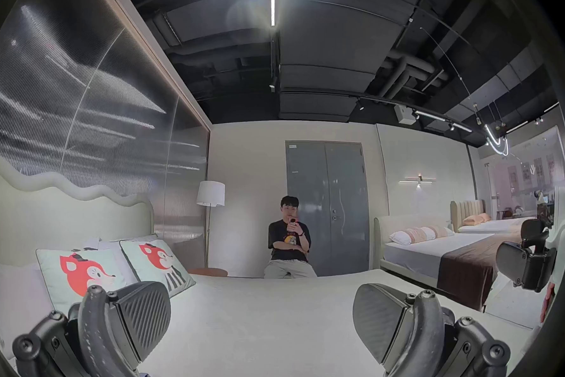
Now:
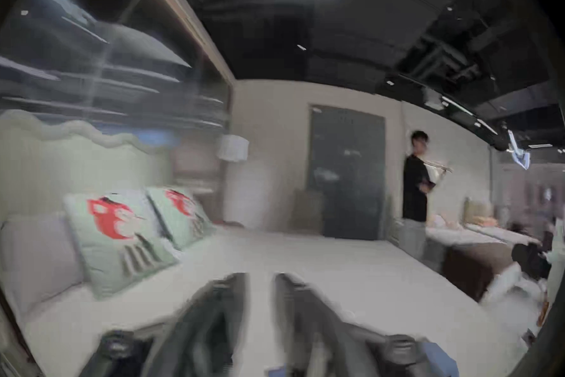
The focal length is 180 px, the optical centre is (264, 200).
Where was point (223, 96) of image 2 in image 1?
[200, 141]
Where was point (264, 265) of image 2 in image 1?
[244, 318]
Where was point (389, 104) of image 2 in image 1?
[363, 129]
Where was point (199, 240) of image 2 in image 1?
[178, 294]
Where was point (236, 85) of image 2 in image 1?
[212, 130]
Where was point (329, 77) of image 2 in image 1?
[301, 111]
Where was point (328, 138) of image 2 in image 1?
[306, 173]
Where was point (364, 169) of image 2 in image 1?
[346, 198]
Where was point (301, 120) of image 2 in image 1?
[277, 158]
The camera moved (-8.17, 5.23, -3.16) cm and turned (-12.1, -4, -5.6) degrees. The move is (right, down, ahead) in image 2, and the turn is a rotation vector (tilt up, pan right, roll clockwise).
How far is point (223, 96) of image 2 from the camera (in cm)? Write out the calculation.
In image 1: (200, 141)
Lens distortion: too large to triangulate
Depth by eye ≈ 256.6 cm
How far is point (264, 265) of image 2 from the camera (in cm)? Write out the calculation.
In image 1: (244, 318)
Lens distortion: too large to triangulate
Depth by eye ≈ 82.6 cm
